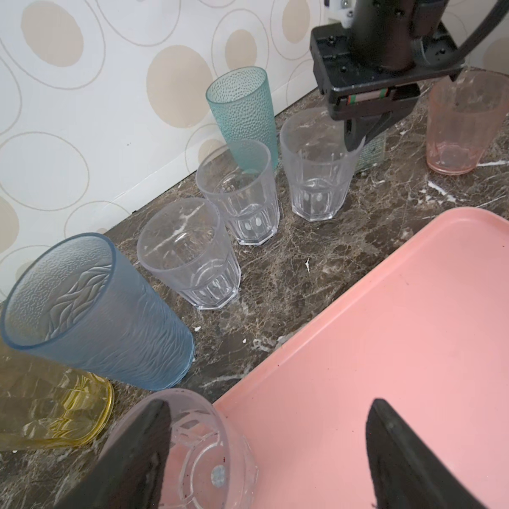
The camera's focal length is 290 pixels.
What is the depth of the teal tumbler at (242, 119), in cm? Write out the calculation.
Physical size ≈ 7.1 cm
Edges: (218, 124), (273, 115)
Size in the image = √((273 - 218)² + (124 - 115)²) = 56 px
Distance = focal length × physical size / size in the image = 290 × 7.1 / 56 = 36.8 cm
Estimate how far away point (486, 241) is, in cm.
27.5
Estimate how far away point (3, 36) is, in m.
0.308
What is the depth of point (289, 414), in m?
0.236
